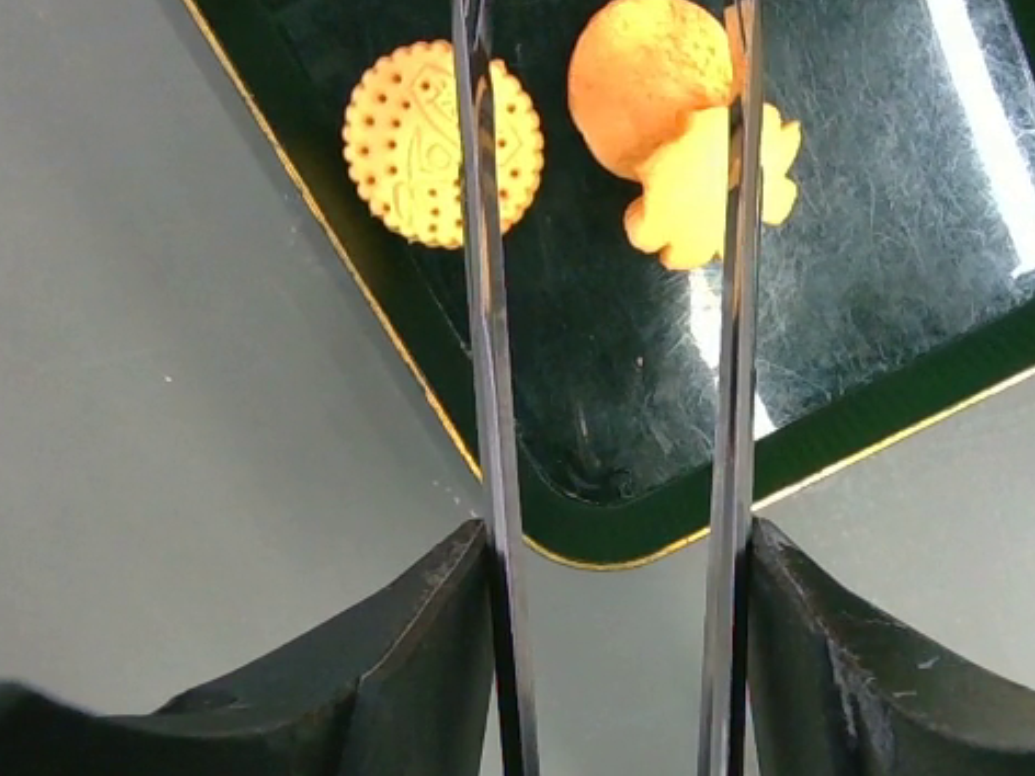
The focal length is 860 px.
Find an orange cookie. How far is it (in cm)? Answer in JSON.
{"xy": [652, 58], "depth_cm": 20.0}
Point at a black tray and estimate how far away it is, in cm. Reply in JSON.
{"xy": [974, 226], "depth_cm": 22.4}
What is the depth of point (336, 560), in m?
0.253
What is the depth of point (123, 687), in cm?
26.4
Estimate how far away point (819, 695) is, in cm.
8.8
